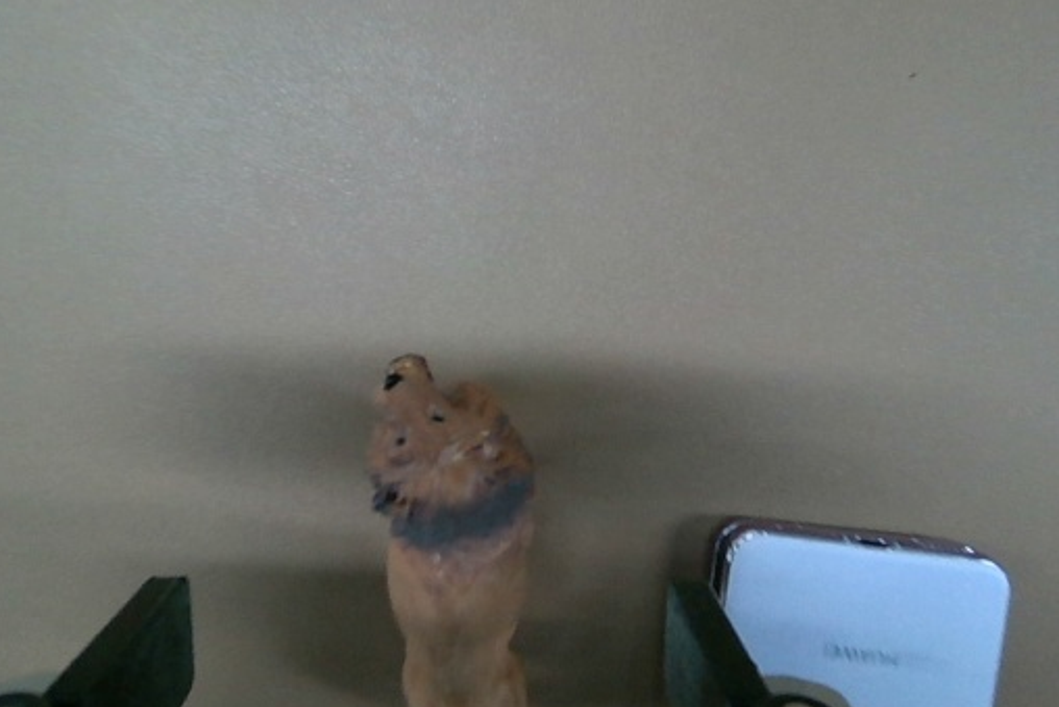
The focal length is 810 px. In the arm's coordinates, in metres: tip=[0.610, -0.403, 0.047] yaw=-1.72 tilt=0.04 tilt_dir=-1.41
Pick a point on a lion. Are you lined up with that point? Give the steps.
Lion: pixel (447, 587)
Going straight down, the gripper lands at: (431, 586)
Offset right in the picture: about 0.003 m
Offset up in the picture: about 0.000 m
Picture right, in the arm's axes = (cos(yaw), sin(yaw)) = (cos(-1.72), sin(-1.72)) = (-0.149, -0.989)
Picture up, in the arm's axes = (-sin(yaw), cos(yaw)) = (0.989, -0.149)
Move = offset right * picture right + offset up * picture up = 0.003 * (-0.149, -0.989) + 0.000 * (0.989, -0.149) = (0.000, -0.003) m
Target = tip + move = (0.610, -0.403) + (0.000, -0.003) = (0.610, -0.406) m
Length of the move = sqrt(0.000^2 + (-0.003)^2) = 0.003 m
Lined up (within 0.02 m)? 0.003 < 0.02, so yes
